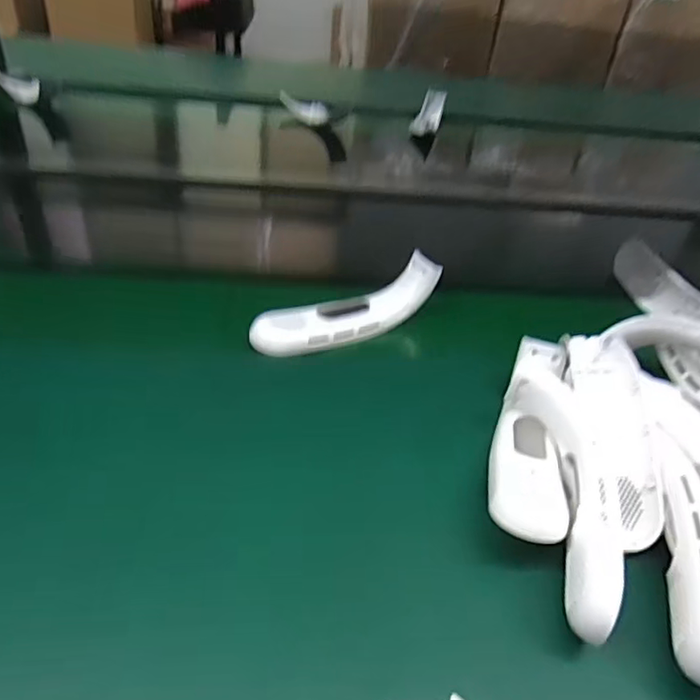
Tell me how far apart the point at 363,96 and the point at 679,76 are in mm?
979

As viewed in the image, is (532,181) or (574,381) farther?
(532,181)

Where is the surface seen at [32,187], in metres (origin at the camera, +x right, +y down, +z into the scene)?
(-0.764, -0.391, 1.376)

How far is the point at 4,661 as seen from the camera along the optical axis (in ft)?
1.043

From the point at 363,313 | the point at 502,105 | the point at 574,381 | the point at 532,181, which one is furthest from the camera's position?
the point at 532,181

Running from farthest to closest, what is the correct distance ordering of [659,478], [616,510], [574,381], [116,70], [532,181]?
[532,181] > [116,70] > [574,381] > [659,478] > [616,510]

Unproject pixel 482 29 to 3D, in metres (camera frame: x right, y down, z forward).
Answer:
(0.385, -0.934, 1.665)

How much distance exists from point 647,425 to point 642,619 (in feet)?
0.451

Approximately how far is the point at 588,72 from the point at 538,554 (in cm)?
181.3

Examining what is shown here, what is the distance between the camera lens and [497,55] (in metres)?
1.725

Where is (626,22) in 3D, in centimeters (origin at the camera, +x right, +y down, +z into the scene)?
(80.9, -95.9, 167.2)

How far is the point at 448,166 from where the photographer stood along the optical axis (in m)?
2.008

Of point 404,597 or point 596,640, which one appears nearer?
point 596,640

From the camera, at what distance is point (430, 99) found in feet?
3.896

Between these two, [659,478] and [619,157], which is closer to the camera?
[659,478]

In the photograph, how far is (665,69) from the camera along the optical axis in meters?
1.755

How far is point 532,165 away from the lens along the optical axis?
1.959 metres

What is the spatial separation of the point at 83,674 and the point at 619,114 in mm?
2064

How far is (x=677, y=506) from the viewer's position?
15.08 inches

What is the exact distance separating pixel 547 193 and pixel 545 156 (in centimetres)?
14.3

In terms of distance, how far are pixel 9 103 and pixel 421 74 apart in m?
1.128

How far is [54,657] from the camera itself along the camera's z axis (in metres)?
0.323

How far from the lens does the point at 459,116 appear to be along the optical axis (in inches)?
72.43
